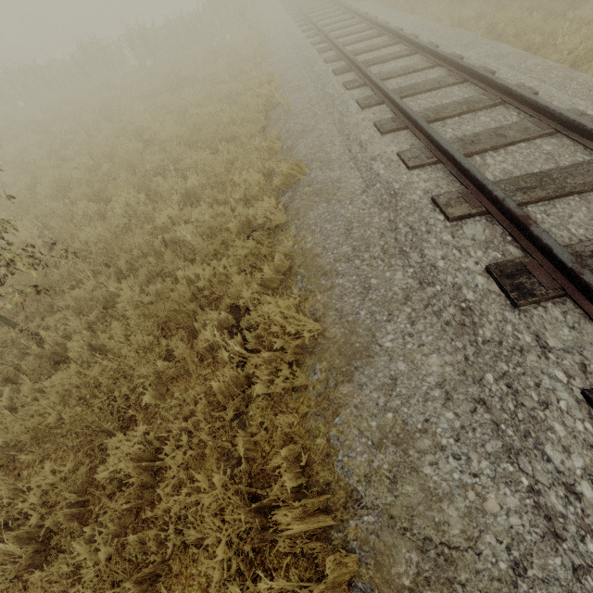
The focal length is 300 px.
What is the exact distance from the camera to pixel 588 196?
10.3ft

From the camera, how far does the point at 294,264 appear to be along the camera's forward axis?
3967 mm

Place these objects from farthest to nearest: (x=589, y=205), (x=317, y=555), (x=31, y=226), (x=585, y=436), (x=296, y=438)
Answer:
(x=31, y=226)
(x=589, y=205)
(x=296, y=438)
(x=317, y=555)
(x=585, y=436)

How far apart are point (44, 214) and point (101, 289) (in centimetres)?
321

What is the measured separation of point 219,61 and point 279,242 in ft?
38.8

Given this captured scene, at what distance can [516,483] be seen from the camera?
190cm

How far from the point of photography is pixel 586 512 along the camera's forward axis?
66.7 inches

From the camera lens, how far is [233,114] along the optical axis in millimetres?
7457

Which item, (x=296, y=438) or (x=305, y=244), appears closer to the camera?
(x=296, y=438)

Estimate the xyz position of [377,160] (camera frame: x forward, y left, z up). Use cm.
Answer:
(448, -122, 205)

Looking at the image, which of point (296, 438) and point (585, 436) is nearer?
point (585, 436)

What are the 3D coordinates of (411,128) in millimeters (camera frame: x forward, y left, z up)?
(4676, -1819, 2652)

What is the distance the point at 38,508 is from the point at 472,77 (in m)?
8.41

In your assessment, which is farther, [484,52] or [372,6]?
[372,6]

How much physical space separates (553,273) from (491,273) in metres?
0.45

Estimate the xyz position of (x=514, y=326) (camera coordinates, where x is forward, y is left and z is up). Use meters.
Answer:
(2.40, -1.77, -0.24)

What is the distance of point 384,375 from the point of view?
2.52 m

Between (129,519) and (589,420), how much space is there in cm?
366

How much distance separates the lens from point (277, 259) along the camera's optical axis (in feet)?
12.9

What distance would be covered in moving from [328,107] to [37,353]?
675cm

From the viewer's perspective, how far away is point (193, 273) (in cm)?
425

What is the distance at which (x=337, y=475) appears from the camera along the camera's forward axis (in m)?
2.32

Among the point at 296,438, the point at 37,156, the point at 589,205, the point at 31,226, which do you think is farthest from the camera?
the point at 37,156
